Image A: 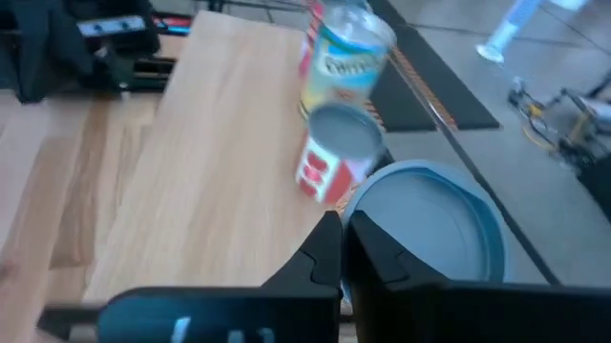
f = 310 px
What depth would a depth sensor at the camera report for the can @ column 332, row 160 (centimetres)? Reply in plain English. Somewhere near 22.2 cm.
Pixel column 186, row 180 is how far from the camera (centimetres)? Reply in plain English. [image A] Its depth is about 23.7 cm.
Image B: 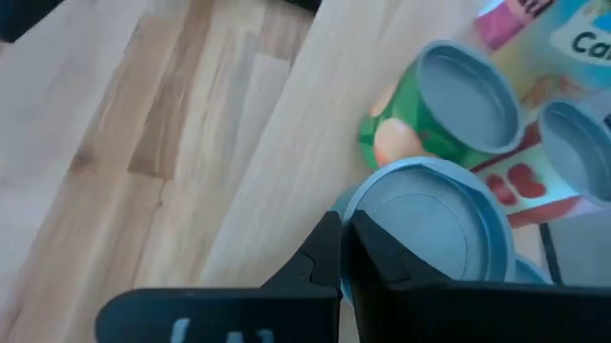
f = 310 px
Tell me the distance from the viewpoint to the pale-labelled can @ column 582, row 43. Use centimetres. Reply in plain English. That's 18.1 cm.
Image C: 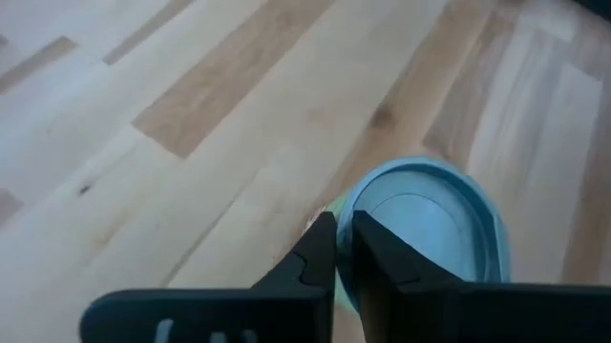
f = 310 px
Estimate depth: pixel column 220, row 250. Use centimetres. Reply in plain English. Close to 17.8 cm.
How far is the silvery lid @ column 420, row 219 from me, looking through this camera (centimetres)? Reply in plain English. Estimated at 12.0 cm.
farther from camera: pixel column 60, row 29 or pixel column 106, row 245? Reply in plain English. Pixel column 60, row 29, I'd say.
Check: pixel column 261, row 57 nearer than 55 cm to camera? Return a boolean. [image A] True
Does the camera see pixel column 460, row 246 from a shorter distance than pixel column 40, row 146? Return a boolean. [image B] True
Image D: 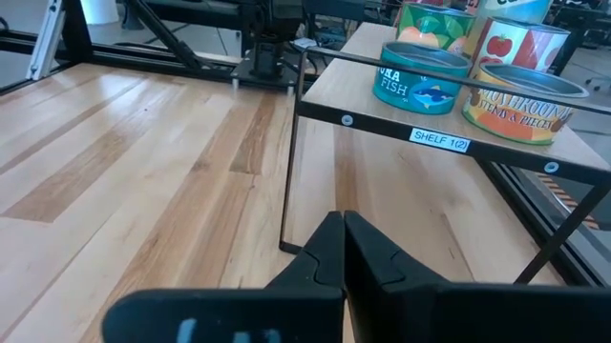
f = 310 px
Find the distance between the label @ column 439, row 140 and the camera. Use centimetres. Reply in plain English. Close to 19.6 cm.
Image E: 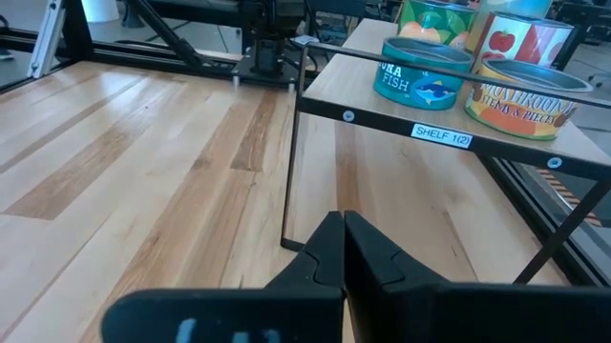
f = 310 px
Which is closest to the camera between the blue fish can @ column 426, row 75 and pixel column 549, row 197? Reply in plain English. the blue fish can @ column 426, row 75
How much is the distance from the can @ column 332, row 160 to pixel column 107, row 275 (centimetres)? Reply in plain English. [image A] It's about 15.8 cm.
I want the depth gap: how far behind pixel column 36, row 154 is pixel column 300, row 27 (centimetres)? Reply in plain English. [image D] 24.6 cm.
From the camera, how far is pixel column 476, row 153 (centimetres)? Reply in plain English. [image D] The camera is 19.5 cm from pixel column 476, row 153.
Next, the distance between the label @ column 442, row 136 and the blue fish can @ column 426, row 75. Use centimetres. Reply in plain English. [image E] I get 4.1 cm.
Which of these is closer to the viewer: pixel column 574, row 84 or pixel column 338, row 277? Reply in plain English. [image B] Pixel column 338, row 277, I think.
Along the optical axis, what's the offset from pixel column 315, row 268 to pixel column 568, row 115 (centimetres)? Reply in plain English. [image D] 12.8 cm behind.
